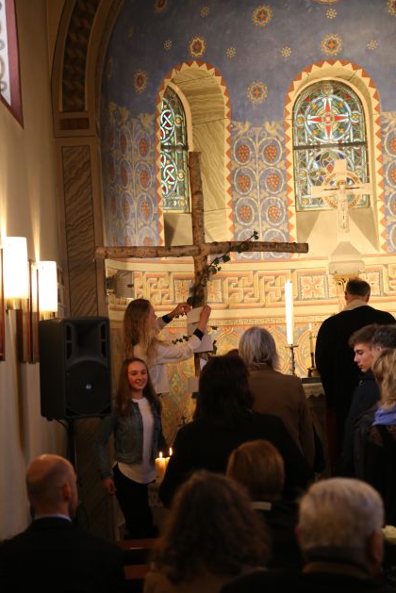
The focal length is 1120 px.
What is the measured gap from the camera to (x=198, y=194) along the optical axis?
32.8ft

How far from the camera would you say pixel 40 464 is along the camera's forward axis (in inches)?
135

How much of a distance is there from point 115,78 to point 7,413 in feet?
18.5

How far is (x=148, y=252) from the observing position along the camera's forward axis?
30.8ft

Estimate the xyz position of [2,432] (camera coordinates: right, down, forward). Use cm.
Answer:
(-107, 74, 614)

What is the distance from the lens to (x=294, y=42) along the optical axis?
12.6m

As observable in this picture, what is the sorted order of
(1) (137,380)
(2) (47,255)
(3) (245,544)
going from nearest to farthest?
1. (3) (245,544)
2. (1) (137,380)
3. (2) (47,255)

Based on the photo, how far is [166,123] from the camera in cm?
1272

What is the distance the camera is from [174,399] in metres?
11.7

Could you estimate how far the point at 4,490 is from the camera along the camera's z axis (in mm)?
6112

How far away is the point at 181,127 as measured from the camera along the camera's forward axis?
12.9 m

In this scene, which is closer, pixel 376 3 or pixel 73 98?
pixel 73 98

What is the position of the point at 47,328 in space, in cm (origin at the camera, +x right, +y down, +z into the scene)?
(-93, 20, 690)

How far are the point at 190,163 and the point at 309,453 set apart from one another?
492 cm

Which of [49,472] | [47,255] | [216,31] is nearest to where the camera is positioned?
[49,472]

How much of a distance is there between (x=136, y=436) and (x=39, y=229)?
2213 mm

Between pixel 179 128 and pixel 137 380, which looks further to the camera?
pixel 179 128

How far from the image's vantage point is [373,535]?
8.39 feet

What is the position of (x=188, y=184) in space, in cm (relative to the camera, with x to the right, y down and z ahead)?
(-11, -130, 1295)

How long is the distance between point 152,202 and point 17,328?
18.2 ft

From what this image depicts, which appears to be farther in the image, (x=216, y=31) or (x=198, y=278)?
(x=216, y=31)

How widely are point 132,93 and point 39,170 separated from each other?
364 cm

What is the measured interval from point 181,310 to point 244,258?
12.6 ft
